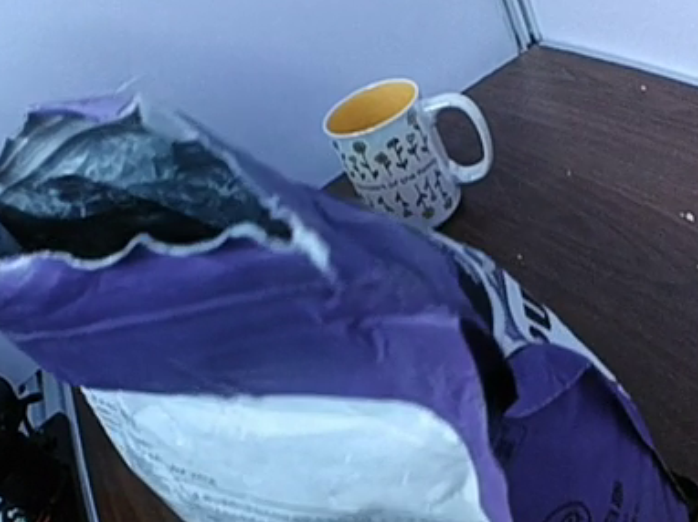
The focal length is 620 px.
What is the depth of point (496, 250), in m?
0.50
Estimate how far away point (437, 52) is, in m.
0.73
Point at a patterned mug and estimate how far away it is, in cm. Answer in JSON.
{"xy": [401, 146], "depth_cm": 48.4}
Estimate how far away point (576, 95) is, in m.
0.60
